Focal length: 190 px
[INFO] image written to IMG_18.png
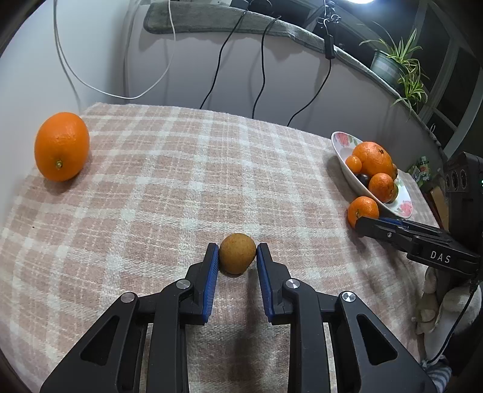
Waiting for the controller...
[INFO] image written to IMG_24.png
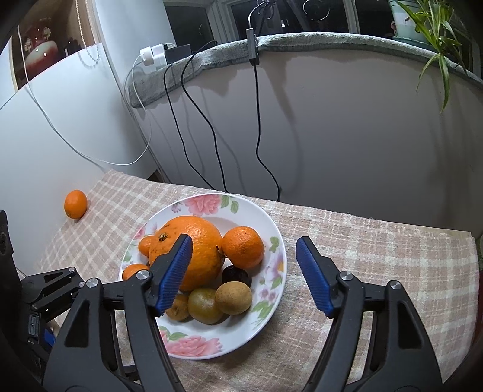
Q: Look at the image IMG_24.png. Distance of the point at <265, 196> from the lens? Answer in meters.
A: 0.503
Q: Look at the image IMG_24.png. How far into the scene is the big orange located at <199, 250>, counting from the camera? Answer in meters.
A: 0.137
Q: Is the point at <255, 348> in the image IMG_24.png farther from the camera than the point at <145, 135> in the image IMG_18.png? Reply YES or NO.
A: NO
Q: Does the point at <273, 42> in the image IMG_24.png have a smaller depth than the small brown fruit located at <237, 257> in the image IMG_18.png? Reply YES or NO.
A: NO
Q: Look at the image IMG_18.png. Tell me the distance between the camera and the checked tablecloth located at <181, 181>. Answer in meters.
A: 0.157
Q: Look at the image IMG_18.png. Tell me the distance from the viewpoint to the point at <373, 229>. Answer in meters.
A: 0.141
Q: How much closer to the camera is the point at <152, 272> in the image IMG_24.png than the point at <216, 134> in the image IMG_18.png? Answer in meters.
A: 0.136
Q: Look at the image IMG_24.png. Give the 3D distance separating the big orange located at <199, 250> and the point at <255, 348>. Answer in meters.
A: 0.100
